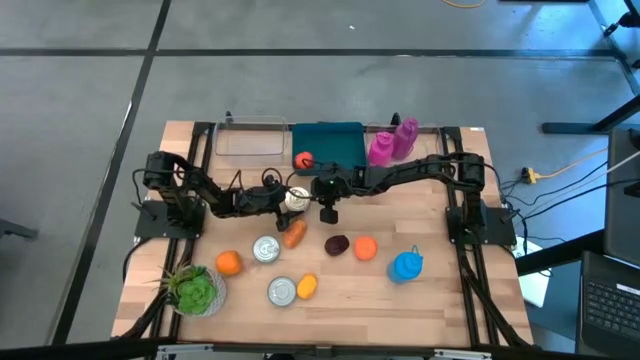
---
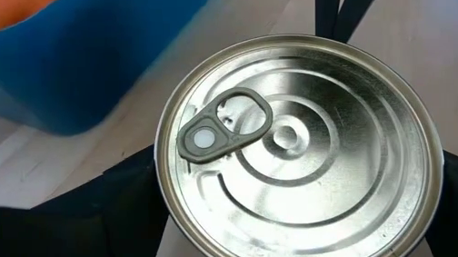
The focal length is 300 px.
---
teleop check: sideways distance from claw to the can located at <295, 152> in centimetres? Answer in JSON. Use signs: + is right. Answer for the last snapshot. {"right_cm": 0.2}
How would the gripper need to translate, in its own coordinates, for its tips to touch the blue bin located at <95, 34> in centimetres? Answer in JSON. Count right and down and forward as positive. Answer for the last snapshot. {"right_cm": -8.6, "down_cm": -3.7, "forward_cm": 4.7}
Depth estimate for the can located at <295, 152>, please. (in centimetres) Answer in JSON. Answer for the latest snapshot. {"answer_cm": 8.3}
